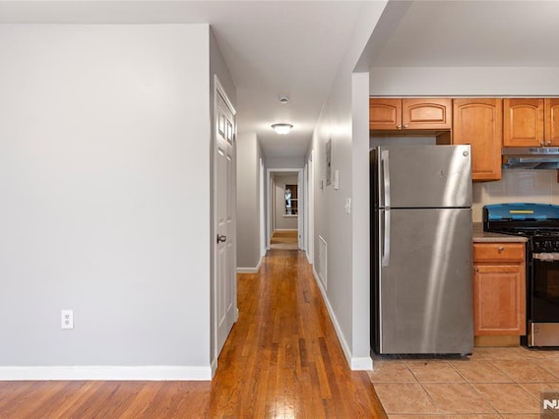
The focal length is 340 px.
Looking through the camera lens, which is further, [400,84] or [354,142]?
[400,84]

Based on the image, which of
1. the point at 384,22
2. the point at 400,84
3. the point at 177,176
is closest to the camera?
the point at 384,22

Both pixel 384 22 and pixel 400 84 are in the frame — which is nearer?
pixel 384 22

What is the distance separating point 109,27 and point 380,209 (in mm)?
2268

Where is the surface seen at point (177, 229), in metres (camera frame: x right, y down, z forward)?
(-0.68, 0.14, 2.34)

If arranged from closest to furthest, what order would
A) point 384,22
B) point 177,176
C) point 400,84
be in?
point 384,22
point 177,176
point 400,84

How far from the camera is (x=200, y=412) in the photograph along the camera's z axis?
1956 millimetres

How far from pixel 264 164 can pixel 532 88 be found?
581 cm

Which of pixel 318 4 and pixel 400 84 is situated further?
pixel 400 84

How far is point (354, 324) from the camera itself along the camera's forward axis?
245 centimetres

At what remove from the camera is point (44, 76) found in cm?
235

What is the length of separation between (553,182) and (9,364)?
4775 mm

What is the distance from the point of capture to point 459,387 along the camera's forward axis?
2.18 metres

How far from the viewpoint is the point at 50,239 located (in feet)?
7.75

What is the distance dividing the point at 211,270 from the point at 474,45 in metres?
2.61

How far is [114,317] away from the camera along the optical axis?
7.72ft

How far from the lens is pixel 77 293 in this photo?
2367 mm

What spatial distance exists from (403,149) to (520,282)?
57.1 inches

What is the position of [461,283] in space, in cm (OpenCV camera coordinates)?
(135, 55, 252)

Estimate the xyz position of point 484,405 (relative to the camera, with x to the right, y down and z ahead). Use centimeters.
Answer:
(120, 114, 197)

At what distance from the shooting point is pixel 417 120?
3025 millimetres

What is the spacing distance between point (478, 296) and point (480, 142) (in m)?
1.35

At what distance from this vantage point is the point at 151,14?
2216mm
